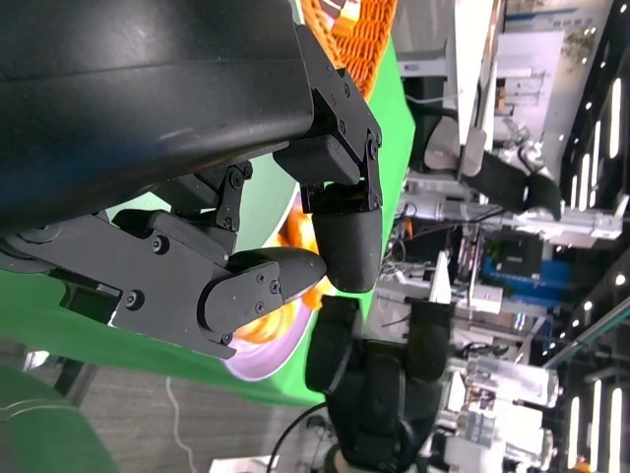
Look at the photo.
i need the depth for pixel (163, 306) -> About 8.6 cm.
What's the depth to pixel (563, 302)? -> About 537.0 cm.
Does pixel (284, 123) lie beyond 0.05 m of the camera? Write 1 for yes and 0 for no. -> 1
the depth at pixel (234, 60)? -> About 7.1 cm.
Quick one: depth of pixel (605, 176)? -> About 503.1 cm.
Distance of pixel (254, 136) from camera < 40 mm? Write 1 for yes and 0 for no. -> 0
